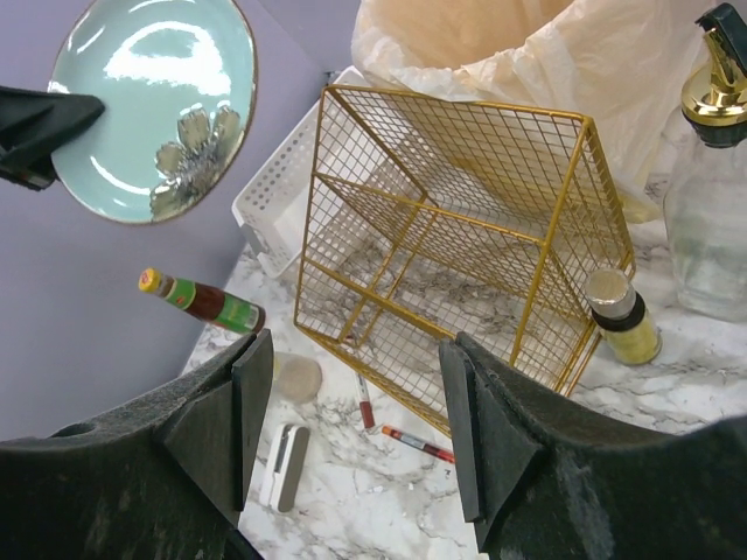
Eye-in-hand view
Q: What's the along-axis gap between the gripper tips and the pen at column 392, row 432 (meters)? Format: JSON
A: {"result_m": 0.12}
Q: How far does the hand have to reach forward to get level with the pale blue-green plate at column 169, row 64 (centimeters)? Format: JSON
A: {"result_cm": 28}
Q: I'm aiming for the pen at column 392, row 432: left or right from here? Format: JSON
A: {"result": "right"}
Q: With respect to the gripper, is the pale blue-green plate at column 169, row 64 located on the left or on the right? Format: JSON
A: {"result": "left"}
